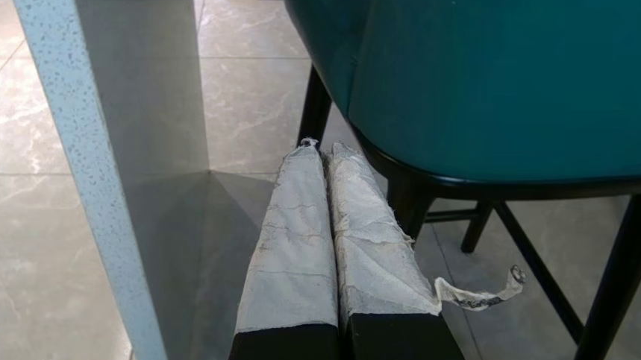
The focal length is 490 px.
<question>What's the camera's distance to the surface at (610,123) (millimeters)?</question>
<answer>Estimated at 329 millimeters.</answer>
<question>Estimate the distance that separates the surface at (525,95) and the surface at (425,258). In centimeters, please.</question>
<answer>It comes to 78 centimeters.</answer>
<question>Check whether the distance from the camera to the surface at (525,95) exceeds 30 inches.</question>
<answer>no</answer>
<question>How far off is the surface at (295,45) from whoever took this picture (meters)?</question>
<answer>Looks like 1.73 meters.</answer>
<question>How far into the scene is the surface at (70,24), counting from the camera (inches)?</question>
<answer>Somewhere near 12 inches.</answer>
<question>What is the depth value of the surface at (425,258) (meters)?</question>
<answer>About 1.05 meters.</answer>
